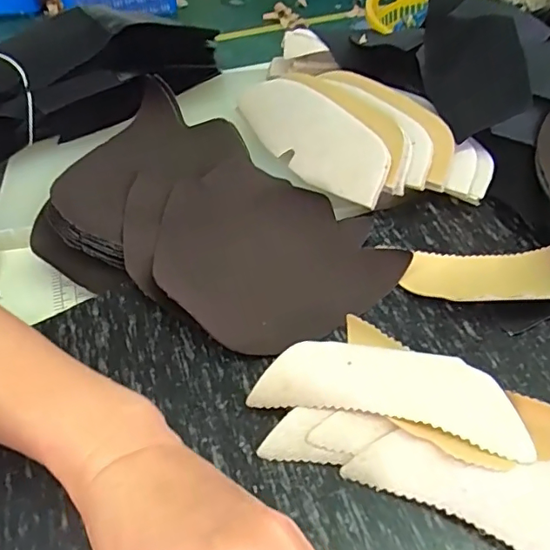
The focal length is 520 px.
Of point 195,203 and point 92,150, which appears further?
point 92,150

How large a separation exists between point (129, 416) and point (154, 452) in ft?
0.07

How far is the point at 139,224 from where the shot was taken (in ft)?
1.20

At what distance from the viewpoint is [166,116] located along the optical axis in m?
0.43

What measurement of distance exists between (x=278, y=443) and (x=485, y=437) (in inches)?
3.89

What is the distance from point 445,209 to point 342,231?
0.08m

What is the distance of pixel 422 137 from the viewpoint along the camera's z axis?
387 millimetres

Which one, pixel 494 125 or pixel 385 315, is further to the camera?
pixel 494 125

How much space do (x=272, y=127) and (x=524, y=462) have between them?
0.30 meters

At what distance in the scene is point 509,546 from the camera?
22.8 centimetres

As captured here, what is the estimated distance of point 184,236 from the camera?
0.36 meters

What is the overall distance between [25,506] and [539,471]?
0.24 m

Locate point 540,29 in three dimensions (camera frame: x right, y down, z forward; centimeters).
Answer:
(20.6, -19.1, 40.7)

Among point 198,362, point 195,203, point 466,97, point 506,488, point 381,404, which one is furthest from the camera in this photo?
point 466,97

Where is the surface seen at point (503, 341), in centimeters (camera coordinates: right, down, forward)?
(13.3, 3.9, 30.6)

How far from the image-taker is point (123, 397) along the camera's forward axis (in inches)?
9.23

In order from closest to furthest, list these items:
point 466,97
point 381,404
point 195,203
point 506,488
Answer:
point 506,488 < point 381,404 < point 195,203 < point 466,97

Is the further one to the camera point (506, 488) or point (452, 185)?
point (452, 185)

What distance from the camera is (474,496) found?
0.24 metres

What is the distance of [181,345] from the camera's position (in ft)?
1.01

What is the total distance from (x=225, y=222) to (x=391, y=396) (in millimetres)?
172

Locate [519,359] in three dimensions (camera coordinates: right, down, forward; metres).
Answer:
(0.139, 0.048, 0.298)

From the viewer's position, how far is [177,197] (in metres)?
0.38
